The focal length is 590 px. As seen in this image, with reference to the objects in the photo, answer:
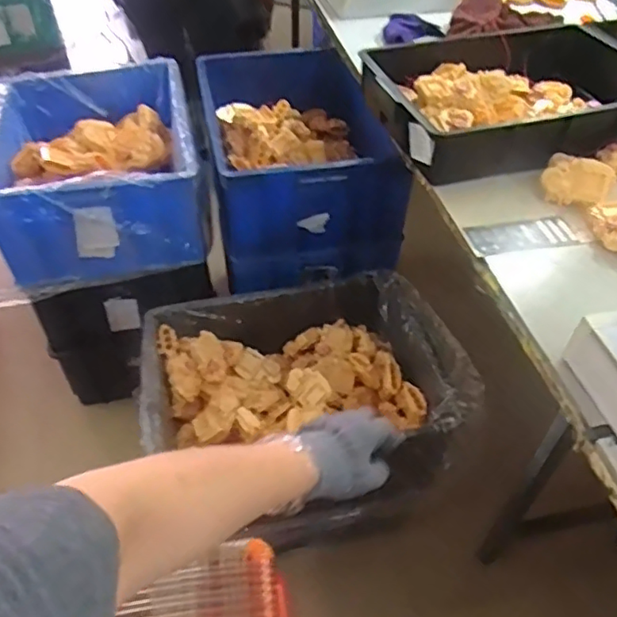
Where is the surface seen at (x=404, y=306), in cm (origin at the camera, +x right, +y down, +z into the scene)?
(20.0, -0.4, 123.2)

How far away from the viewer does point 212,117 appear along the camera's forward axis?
1.31 metres

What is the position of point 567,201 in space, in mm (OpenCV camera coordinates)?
(410, -170, 935)

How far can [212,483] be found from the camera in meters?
0.37

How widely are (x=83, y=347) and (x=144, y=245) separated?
1.576 ft

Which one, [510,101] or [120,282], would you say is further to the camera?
[120,282]

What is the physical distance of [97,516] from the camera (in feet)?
0.93

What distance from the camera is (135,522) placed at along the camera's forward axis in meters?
0.33

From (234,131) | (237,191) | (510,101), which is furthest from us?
(234,131)

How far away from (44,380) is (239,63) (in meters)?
1.06

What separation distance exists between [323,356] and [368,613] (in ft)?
1.93

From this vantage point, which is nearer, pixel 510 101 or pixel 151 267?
pixel 510 101

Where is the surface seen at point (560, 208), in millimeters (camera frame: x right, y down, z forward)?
(400, -159, 937)

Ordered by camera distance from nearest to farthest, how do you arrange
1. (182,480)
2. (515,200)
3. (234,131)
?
(182,480) < (515,200) < (234,131)

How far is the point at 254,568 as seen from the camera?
78.1cm

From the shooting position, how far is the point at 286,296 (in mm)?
1264

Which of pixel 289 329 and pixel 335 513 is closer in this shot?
pixel 335 513

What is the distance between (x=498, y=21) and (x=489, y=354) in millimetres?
777

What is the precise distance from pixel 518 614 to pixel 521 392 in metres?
0.46

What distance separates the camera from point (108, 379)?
1.62 m

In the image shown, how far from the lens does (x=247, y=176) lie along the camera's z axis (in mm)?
1184

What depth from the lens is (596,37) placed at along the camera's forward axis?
1.23m

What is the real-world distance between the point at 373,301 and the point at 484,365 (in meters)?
0.34
